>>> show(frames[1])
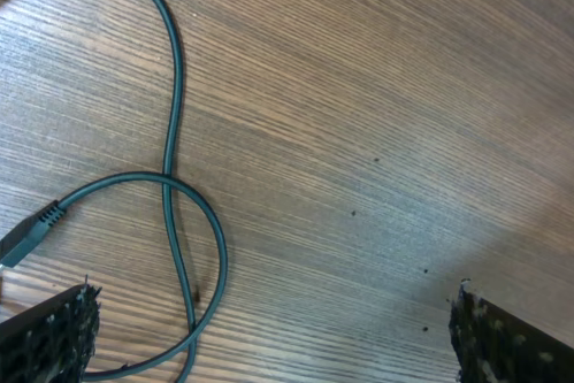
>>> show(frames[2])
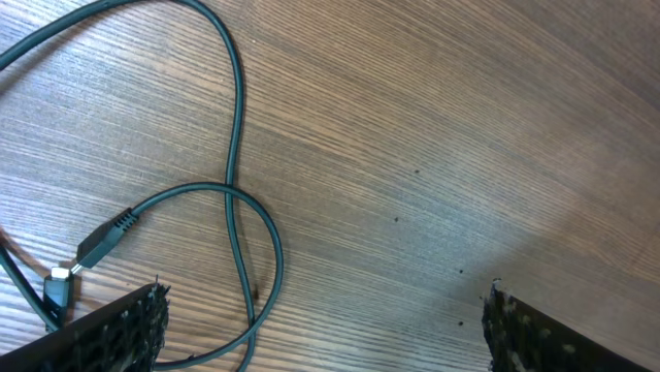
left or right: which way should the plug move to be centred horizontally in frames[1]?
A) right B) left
A

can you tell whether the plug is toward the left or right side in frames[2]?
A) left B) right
A

